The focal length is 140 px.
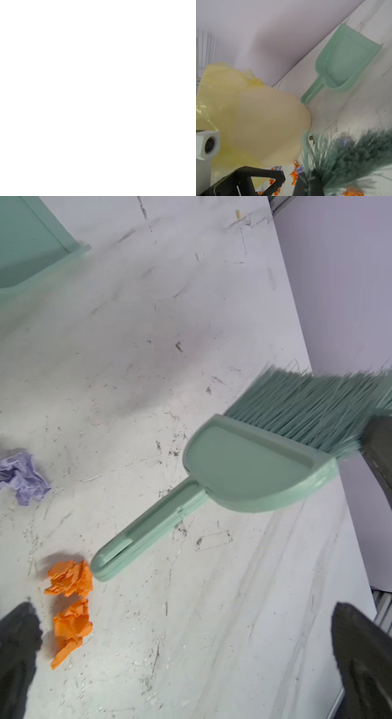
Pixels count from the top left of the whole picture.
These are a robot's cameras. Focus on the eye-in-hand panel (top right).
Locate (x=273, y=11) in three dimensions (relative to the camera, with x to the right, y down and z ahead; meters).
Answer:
(-0.055, -0.225, 0.408)

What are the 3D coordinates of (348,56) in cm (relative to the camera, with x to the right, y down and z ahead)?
(12.8, -9.0, 32.9)

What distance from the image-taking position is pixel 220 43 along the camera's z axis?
0.54 m

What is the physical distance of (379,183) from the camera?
0.22 m

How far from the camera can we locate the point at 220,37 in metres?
0.52

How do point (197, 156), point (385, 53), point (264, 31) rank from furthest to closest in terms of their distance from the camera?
point (264, 31)
point (385, 53)
point (197, 156)

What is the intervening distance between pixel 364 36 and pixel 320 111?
196mm

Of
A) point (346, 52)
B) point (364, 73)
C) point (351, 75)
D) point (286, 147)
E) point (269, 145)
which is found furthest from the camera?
point (286, 147)

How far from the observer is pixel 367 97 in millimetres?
267

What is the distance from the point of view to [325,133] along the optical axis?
0.35 m

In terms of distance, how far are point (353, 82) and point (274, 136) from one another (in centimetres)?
21.8

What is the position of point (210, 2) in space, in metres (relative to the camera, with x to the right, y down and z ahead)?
(-0.218, -0.236, 0.401)

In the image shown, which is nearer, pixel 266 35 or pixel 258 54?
pixel 266 35

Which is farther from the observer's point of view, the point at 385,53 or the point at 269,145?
the point at 269,145

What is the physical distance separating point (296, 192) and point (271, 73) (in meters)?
0.65

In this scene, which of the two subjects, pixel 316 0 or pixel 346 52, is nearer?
pixel 346 52

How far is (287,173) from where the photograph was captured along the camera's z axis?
0.46 metres

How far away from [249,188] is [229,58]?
51.4cm

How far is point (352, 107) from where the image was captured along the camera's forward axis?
293 mm

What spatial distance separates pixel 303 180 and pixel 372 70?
25.5cm

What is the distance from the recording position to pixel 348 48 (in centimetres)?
33.1

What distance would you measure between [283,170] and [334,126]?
266 mm

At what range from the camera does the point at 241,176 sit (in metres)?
0.25
